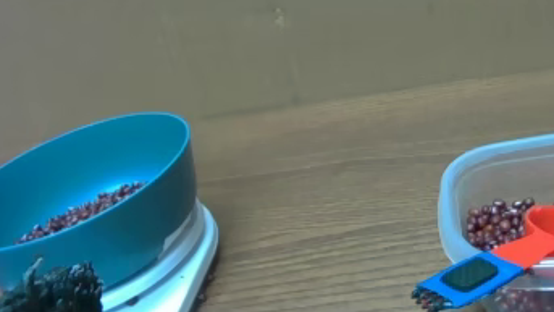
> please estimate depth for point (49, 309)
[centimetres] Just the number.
8.9
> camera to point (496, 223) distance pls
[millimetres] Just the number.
315
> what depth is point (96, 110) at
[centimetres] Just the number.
74.8
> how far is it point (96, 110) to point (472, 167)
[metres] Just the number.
0.565
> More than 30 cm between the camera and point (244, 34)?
Yep
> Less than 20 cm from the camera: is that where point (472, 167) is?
Nope
